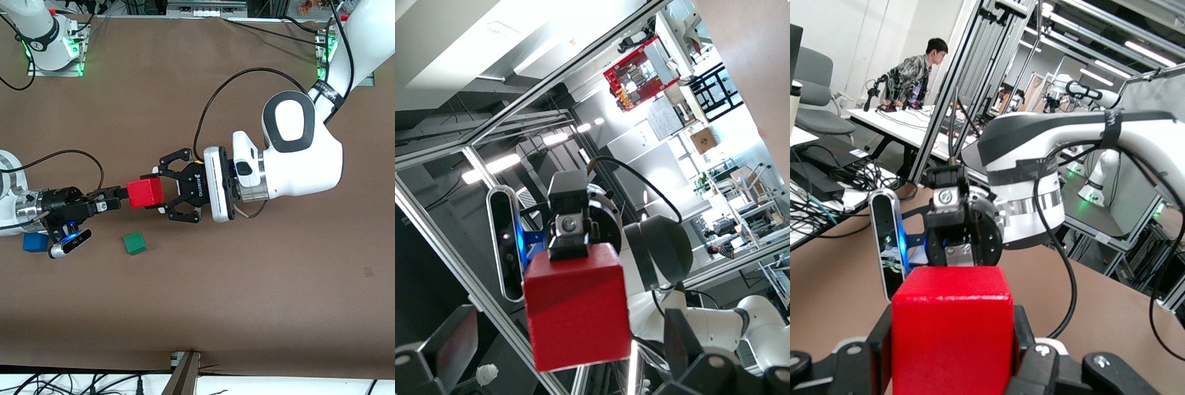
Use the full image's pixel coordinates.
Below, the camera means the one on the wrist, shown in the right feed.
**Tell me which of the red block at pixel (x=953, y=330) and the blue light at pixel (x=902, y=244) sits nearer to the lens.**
The red block, I think.

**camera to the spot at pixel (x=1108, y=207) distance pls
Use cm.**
I'd say 273.1 cm.

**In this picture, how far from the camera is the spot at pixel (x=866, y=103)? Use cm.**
About 225.0 cm.

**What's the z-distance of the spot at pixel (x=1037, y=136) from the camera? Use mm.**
Around 382 mm.

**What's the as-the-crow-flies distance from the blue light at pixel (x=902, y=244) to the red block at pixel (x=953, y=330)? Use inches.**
Estimated: 7.6 in.

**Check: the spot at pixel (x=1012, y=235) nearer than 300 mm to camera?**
No.

